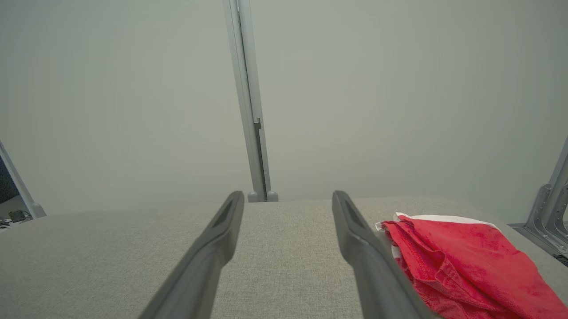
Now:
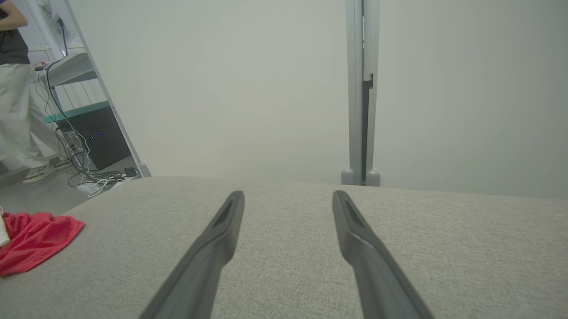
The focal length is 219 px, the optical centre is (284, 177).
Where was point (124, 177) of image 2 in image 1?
[9, 223]
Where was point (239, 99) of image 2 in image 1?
[148, 136]
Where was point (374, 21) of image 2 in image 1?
[256, 81]
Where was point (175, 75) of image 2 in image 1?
[79, 113]
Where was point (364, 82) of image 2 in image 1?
[254, 124]
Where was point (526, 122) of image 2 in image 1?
[361, 150]
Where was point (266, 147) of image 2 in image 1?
[178, 178]
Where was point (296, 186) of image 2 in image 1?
[197, 208]
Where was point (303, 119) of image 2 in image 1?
[210, 152]
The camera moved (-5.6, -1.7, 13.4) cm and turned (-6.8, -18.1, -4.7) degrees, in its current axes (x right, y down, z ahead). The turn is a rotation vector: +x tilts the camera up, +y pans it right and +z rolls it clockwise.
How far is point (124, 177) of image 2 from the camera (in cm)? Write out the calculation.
Match in image 1: (9, 223)
Lens distortion: too large to triangulate
Estimated depth ≈ 147.8 cm
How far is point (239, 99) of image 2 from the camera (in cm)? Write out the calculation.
Match in image 1: (148, 136)
Lens distortion: small
Without the rotation = (148, 136) rotated by (6.8, 18.1, 4.7) degrees = (232, 108)
Shift in y = 108 - 99 = 9 px, too small to triangulate
Estimated depth ≈ 68.3 cm
